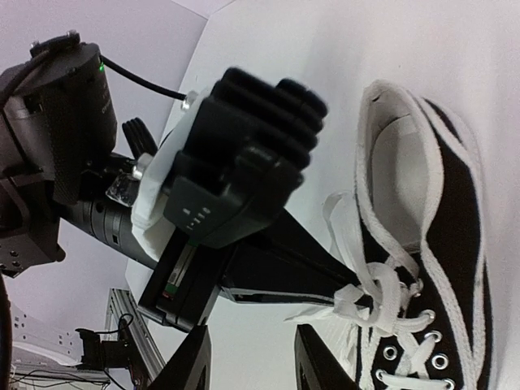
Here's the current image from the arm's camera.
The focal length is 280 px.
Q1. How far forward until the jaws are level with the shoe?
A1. 2.6 inches

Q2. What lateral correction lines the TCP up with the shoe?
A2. right: 3.8 inches

